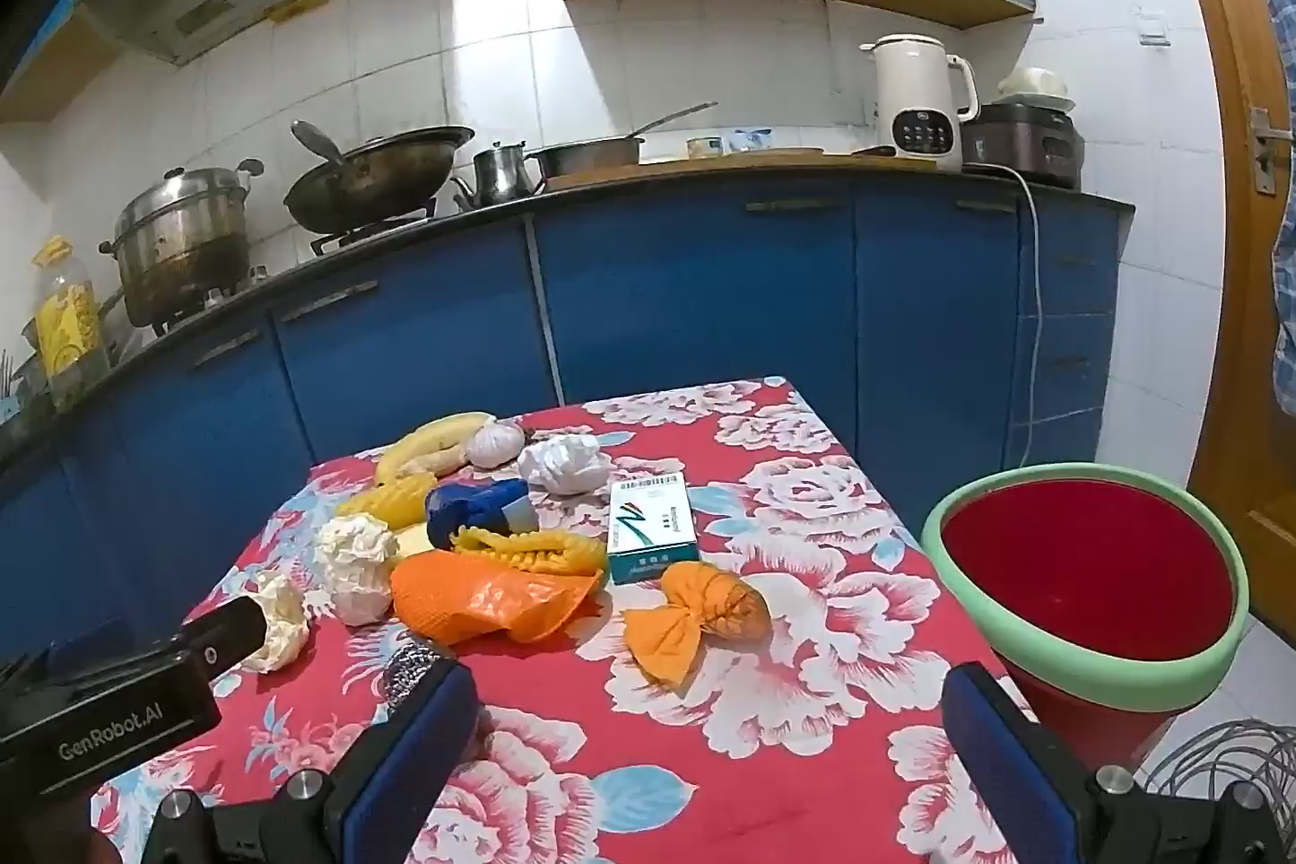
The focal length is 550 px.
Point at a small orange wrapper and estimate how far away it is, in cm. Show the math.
Position in the image: (700, 621)
Opposite edges: (631, 654), (746, 584)
Size in the image = √((746 - 631)² + (654 - 584)²) = 135 px
True size ≈ 6.1 cm
Depth = focal length · true size / size in the image = 550 · 6.1 / 135 = 24.9 cm
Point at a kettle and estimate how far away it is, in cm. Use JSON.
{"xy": [925, 96], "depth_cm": 75.0}
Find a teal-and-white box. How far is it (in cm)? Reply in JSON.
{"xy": [651, 527], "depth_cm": 31.2}
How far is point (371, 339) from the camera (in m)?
0.60
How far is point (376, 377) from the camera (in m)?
0.63
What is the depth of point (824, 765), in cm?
18.9
